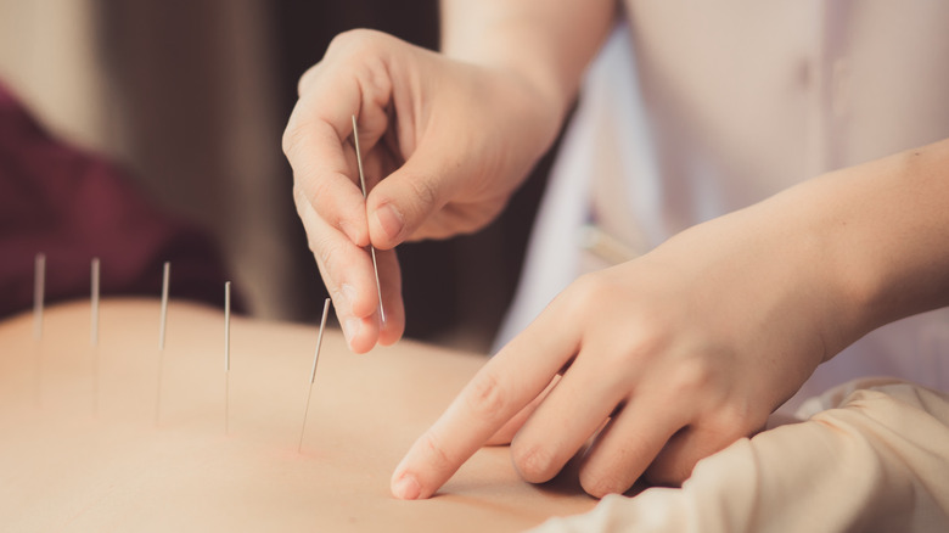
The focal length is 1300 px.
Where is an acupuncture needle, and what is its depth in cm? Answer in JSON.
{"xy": [365, 195], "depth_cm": 38.7}
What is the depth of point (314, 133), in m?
0.37
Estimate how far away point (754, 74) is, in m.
0.47
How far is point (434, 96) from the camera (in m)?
0.40
